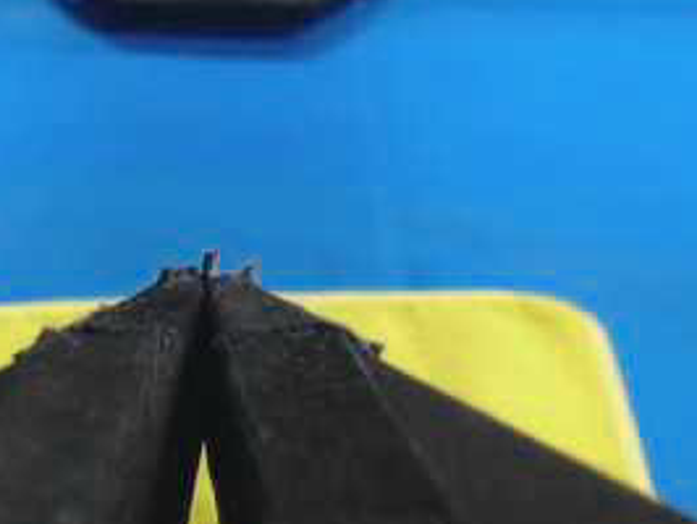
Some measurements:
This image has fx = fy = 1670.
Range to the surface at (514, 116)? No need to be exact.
71 centimetres.
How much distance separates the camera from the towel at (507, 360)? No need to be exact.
55 centimetres.
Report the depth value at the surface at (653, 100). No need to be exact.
72 centimetres.
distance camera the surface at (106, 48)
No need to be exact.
73 centimetres.
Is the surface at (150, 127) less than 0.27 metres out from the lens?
Nope.
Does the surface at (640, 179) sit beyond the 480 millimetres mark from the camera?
Yep.
